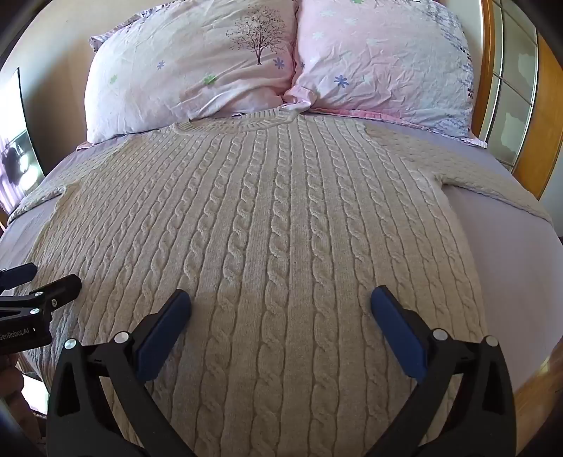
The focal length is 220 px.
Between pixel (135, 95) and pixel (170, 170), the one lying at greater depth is pixel (135, 95).
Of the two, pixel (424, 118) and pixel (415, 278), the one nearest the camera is pixel (415, 278).
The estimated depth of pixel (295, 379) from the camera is 0.08 m.
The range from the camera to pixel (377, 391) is 0.07 m.
